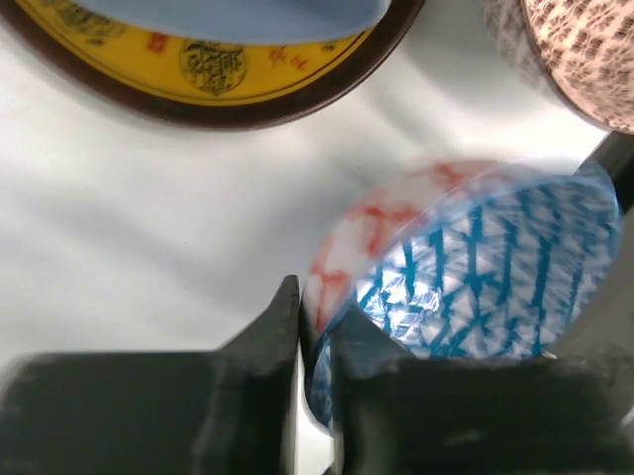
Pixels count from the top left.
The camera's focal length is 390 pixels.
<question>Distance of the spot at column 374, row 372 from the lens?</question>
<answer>41 millimeters</answer>
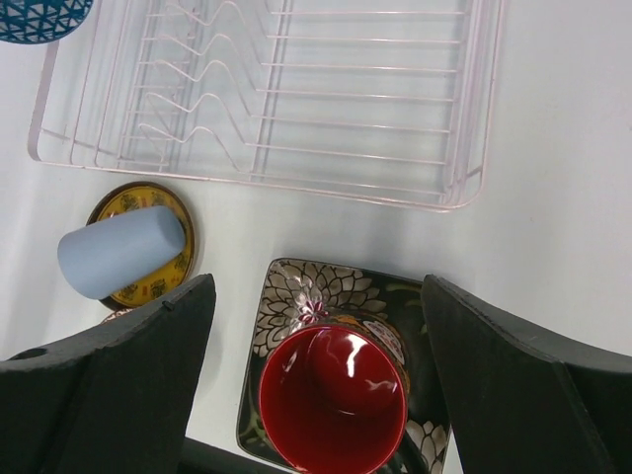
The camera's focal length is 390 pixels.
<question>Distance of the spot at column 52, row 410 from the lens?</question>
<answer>62 millimeters</answer>
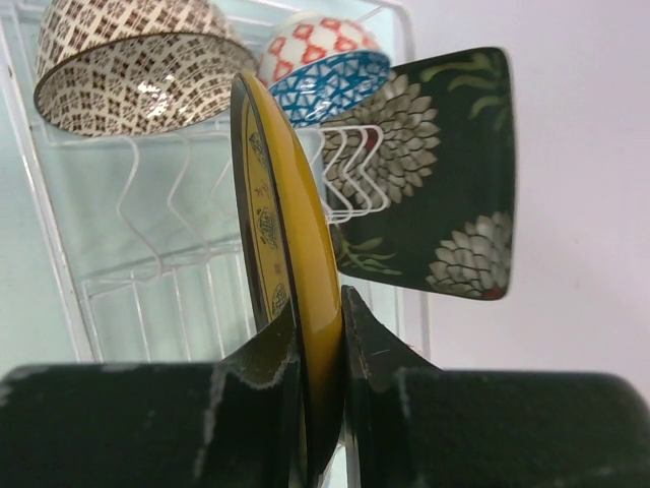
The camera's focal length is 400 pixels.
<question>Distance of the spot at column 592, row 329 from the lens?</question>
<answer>432 millimeters</answer>
